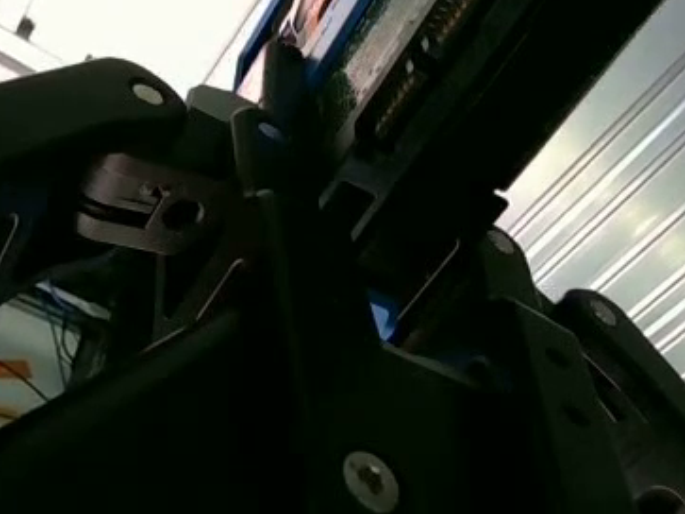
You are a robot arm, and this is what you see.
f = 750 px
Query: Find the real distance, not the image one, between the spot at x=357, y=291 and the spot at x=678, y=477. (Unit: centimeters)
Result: 5.4
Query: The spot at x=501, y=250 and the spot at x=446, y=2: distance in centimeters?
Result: 4.3
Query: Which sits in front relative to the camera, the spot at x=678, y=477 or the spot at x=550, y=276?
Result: spot at x=678, y=477
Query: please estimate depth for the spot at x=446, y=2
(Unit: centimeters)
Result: 10.7
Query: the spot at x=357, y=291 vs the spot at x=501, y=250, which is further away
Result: spot at x=501, y=250
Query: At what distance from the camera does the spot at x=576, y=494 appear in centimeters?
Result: 8.0
